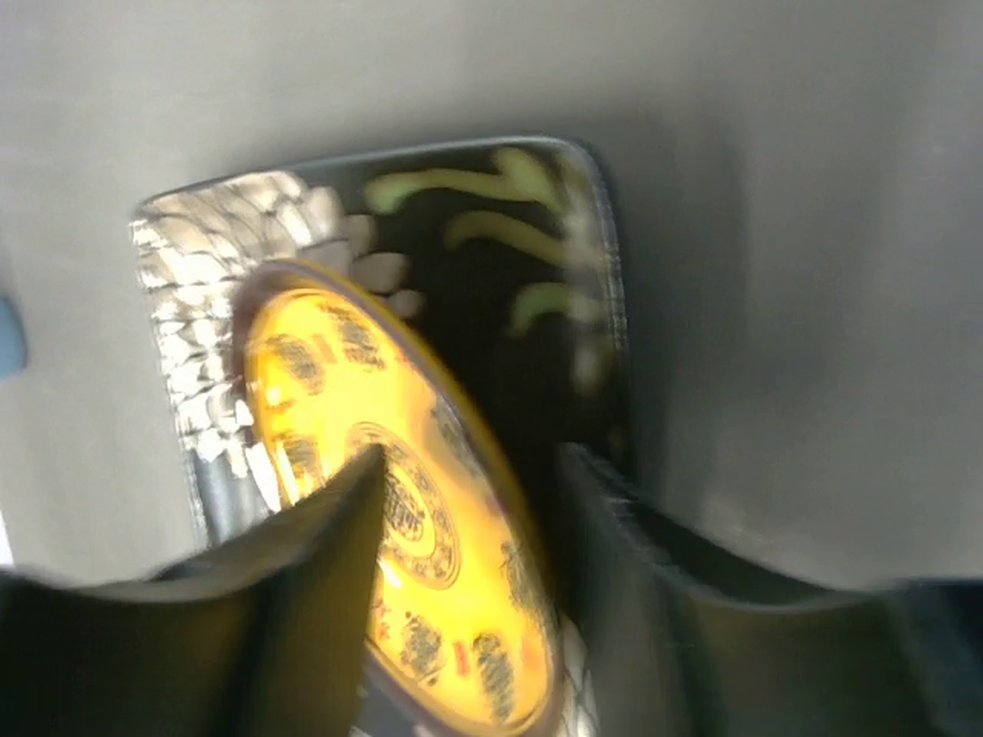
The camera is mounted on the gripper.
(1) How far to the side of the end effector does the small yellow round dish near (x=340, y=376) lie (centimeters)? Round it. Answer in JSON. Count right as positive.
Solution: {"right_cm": -4}
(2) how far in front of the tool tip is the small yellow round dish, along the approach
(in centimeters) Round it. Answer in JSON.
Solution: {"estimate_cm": 3}
